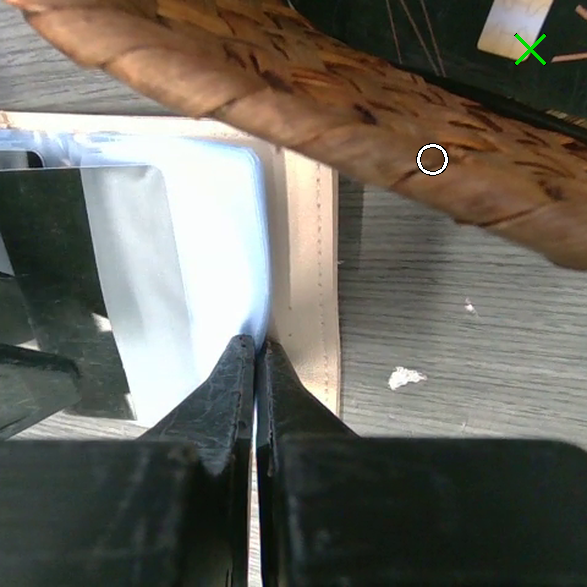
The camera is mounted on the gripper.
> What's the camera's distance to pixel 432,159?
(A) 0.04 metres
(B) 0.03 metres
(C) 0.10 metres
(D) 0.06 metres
A
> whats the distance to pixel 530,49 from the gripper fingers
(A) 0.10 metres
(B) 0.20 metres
A
